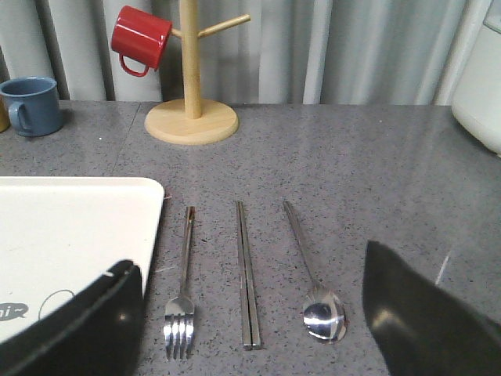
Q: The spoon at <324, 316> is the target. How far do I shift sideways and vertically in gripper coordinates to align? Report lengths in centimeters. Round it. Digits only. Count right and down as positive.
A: (6, 16)
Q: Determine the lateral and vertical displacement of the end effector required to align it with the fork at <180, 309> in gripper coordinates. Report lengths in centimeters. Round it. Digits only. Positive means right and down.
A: (-6, 15)
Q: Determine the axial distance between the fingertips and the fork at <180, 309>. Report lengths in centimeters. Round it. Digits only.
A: 17
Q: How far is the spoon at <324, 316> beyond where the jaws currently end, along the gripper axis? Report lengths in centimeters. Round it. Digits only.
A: 17
